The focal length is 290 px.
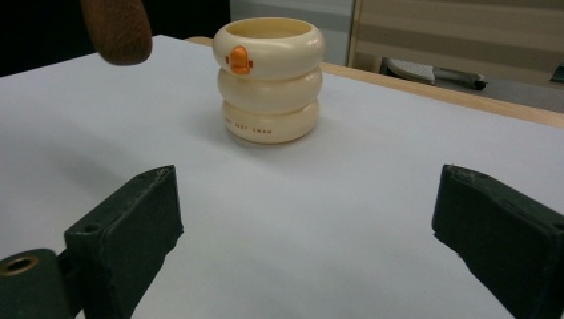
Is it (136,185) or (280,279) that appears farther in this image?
(280,279)

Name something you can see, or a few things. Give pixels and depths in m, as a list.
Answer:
- cup (270, 79): 0.243 m

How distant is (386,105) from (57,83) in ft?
1.488

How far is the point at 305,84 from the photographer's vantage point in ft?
0.850

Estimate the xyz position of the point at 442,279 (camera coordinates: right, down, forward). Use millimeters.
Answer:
(97, 73, 174)

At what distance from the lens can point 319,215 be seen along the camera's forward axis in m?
0.215

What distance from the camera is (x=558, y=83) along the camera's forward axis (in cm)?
108.4

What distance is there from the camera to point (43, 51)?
83.0 cm

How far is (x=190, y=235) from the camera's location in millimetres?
200

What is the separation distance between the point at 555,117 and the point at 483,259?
412 mm

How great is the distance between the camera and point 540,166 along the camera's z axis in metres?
0.258

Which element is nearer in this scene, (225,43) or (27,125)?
(225,43)

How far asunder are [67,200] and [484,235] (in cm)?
27.1

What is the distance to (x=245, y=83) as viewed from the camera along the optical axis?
25.1cm

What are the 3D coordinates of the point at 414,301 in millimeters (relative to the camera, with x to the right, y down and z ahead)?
(76, 81, 164)

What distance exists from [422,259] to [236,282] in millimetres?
119

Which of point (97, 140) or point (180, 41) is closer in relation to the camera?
point (97, 140)

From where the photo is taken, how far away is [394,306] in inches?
6.36
